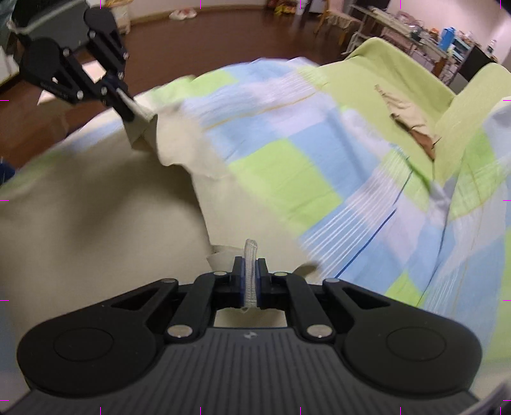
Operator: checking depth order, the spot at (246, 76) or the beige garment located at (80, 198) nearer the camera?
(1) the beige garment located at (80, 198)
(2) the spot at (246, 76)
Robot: 1
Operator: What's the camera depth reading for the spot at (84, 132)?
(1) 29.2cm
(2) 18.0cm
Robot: 1
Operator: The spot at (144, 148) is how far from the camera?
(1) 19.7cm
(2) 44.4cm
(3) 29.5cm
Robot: 3
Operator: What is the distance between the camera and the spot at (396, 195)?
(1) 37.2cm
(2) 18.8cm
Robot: 1
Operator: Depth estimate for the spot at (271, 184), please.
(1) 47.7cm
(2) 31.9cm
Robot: 2
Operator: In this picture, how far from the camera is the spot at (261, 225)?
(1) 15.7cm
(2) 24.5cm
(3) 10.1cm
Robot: 2
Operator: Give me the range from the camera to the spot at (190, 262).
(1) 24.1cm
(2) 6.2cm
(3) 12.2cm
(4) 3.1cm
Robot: 1
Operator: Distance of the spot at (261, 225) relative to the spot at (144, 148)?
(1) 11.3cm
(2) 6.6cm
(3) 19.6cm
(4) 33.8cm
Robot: 3
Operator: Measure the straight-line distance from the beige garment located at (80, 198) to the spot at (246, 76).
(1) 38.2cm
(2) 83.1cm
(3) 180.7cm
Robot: 1
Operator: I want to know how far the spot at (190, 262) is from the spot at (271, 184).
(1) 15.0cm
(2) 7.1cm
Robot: 1
